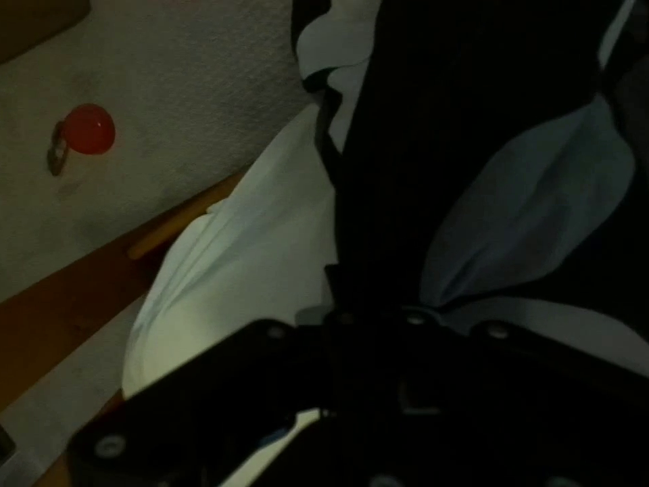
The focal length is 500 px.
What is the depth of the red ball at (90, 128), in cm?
110.4
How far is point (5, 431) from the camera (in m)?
1.614
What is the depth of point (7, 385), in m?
0.402
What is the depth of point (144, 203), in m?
1.204
